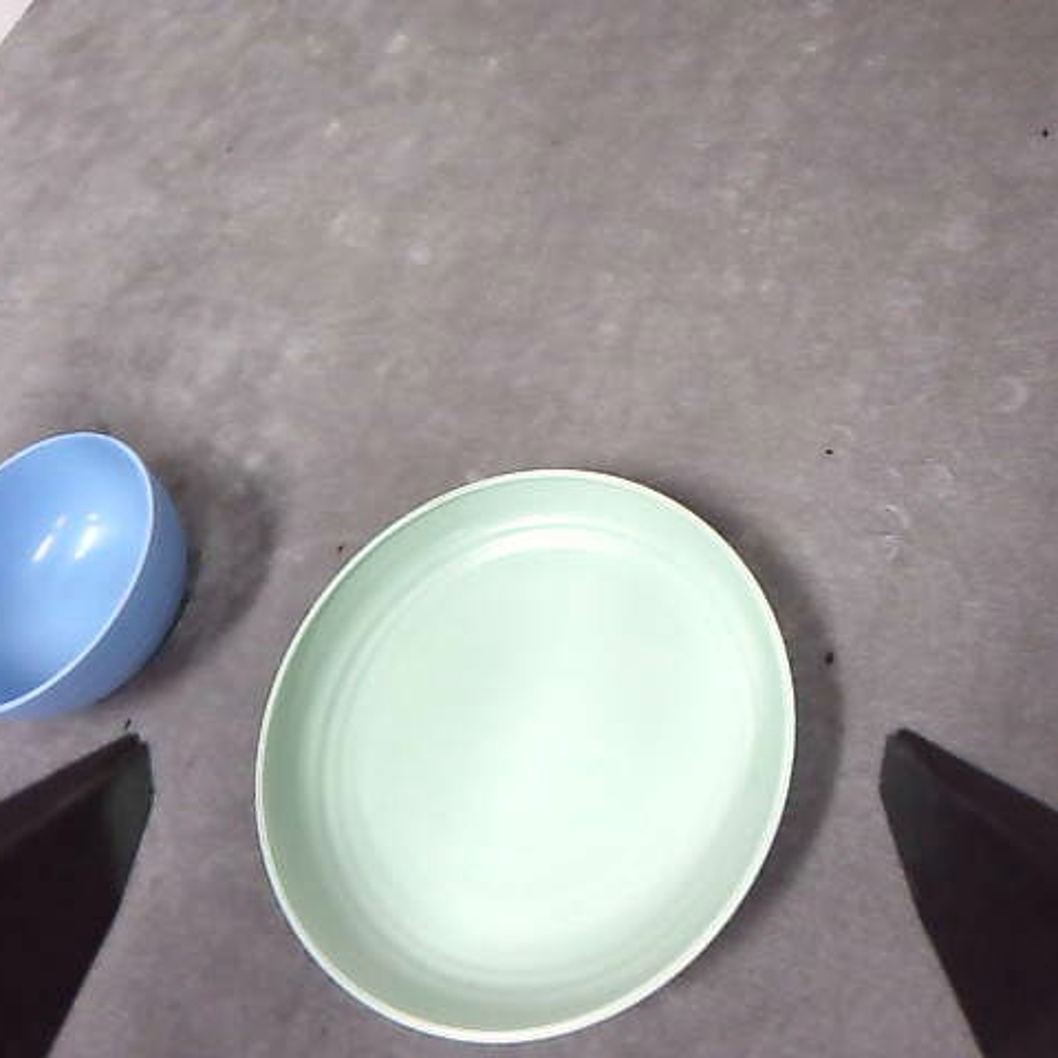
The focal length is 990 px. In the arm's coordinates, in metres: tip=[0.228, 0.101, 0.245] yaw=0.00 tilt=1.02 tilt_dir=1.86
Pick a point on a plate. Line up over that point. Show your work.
Plate: at (525, 752)
Where the gripper would land: (830, 1013)
Error right in the image ≈ -0.090 m
Error up in the image ≈ 0.087 m
Image right, in the arm's axes = (cos(yaw), sin(yaw)) = (cos(0.00), sin(0.00)) = (1.000, 0.000)
Image up, in the arm's axes = (-sin(yaw), cos(yaw)) = (0.000, 1.000)
Move = error right × image right + error up × image up = -0.090 × (1.000, 0.000) + 0.087 × (0.000, 1.000) = (-0.090, 0.087) m
New position = tip + move = (0.228, 0.101) + (-0.090, 0.087) = (0.138, 0.188) m
Distance to move = √((-0.090)² + 0.087²) = 0.125 m
Already lined up (within 0.02 m)? 0.125 ≥ 0.02, so no
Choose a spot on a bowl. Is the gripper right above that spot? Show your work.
Bowl: at (42, 574)
Where the gripper would land: (830, 1013)
Error right in the image ≈ -0.335 m
Error up in the image ≈ 0.205 m
Image right, in the arm's axes = (cos(yaw), sin(yaw)) = (cos(0.00), sin(0.00)) = (1.000, 0.000)
Image up, in the arm's axes = (-sin(yaw), cos(yaw)) = (0.000, 1.000)
Move = error right × image right + error up × image up = -0.335 × (1.000, 0.000) + 0.205 × (0.000, 1.000) = (-0.335, 0.205) m
New position = tip + move = (0.228, 0.101) + (-0.335, 0.205) = (-0.107, 0.306) m
Distance to move = √((-0.335)² + 0.205²) = 0.393 m
Lined up (within 0.02 m)? 0.393 ≥ 0.02, so no
